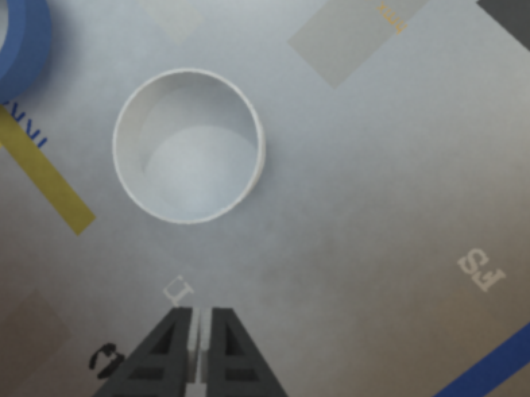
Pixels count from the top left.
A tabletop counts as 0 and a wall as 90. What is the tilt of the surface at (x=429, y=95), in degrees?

0°

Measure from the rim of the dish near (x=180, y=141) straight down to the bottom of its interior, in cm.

3 cm

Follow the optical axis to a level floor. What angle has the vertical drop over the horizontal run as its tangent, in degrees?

83°

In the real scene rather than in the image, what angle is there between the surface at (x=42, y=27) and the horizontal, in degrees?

90°

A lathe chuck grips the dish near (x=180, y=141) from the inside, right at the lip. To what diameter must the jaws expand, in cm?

8 cm

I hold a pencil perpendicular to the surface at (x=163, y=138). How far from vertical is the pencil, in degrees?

0°

